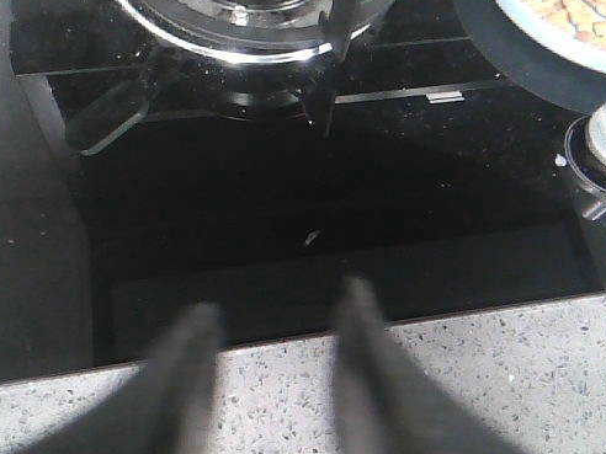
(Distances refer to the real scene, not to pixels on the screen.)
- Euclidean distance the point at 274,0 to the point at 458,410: 29.0 centimetres
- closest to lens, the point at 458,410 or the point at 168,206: The point at 458,410
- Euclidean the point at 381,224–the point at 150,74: 14.7 centimetres
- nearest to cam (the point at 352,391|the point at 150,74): The point at 352,391
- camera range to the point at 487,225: 29.9 centimetres
